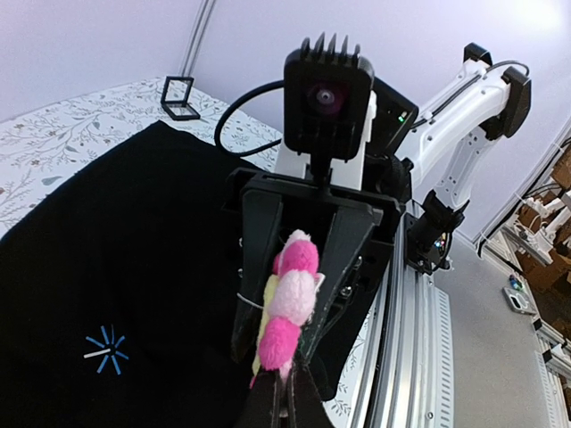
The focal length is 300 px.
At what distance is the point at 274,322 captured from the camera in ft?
0.26

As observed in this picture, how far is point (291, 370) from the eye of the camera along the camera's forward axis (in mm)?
75

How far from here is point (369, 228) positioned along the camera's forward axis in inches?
5.47

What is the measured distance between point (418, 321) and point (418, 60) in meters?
0.59

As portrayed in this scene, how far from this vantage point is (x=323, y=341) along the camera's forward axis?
13.54 inches

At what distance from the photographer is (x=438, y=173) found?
0.73m

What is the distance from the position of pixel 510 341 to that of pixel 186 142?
80.7cm

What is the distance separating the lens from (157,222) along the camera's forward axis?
14.98 inches

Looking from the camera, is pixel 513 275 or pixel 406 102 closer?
pixel 406 102

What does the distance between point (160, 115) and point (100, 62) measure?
194 mm

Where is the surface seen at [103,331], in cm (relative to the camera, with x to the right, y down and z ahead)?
(-17.4, 11.9, 24.6)

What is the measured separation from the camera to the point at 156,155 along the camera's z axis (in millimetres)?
485

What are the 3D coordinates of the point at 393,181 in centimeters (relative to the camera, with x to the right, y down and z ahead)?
(9.8, -2.5, 25.6)

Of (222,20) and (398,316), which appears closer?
(398,316)

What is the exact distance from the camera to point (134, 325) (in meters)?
0.27

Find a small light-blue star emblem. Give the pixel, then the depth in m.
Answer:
[105, 349], 0.233 m

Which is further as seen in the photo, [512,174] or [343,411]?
[512,174]

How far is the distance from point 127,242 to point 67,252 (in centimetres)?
7.6
